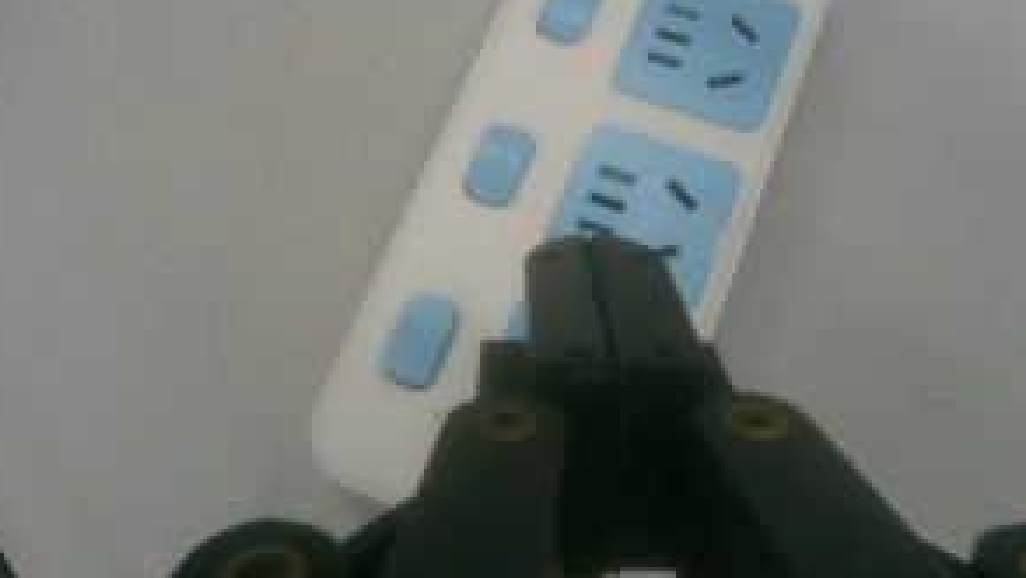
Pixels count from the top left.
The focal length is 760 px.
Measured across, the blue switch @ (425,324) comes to 1.2 centimetres.
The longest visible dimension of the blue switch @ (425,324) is 1.8 centimetres.
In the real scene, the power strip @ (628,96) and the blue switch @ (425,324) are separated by 6.6 centimetres, point to point.
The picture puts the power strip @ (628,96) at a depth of 16.7 centimetres.
